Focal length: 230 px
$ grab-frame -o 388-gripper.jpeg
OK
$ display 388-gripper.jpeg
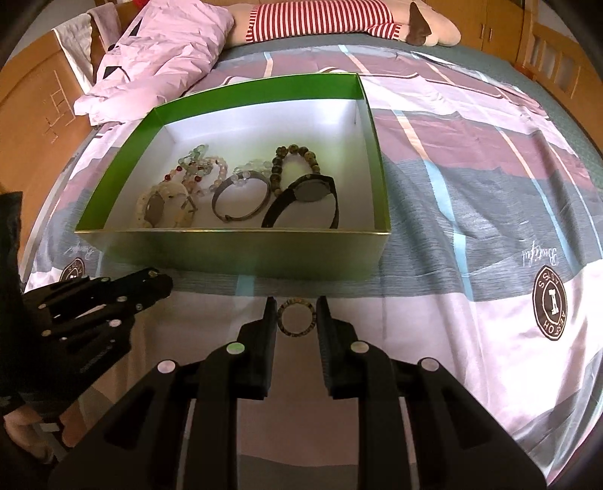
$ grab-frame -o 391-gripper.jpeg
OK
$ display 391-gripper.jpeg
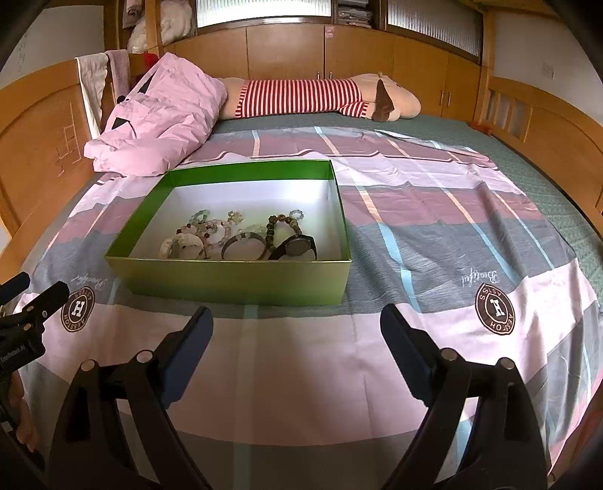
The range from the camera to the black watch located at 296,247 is twenty-eight centimetres.
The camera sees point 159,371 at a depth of six centimetres.
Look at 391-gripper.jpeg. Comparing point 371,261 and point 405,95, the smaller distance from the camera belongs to point 371,261.
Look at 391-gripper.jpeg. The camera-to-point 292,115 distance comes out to eighty-four centimetres.
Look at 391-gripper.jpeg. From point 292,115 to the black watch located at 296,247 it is seventy-seven centimetres.
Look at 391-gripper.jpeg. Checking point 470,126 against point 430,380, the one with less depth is point 430,380.
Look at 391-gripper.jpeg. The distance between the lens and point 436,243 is thirty centimetres.
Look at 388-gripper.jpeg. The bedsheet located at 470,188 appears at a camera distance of nineteen centimetres.
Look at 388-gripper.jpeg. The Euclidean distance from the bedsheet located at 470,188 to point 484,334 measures fifteen centimetres.
